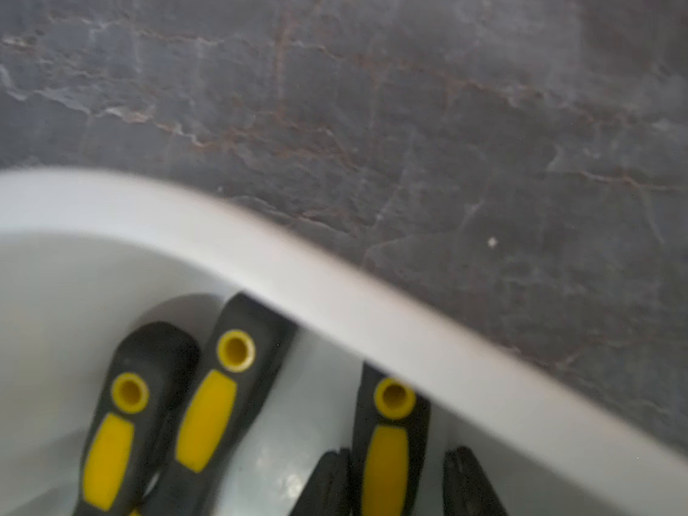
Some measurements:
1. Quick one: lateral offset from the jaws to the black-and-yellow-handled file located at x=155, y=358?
My estimate is 2.1 inches left.
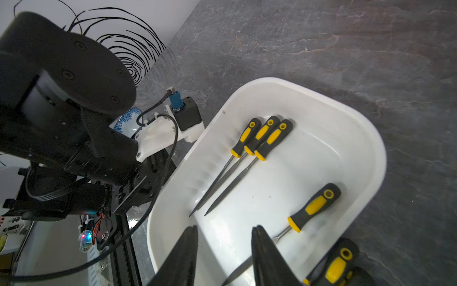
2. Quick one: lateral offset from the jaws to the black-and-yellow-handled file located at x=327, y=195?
My estimate is 4.2 inches right.
